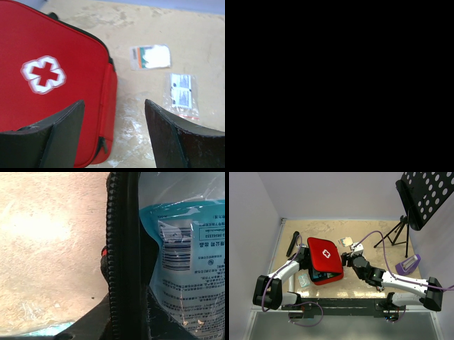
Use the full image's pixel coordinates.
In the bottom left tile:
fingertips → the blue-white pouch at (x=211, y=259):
50mm
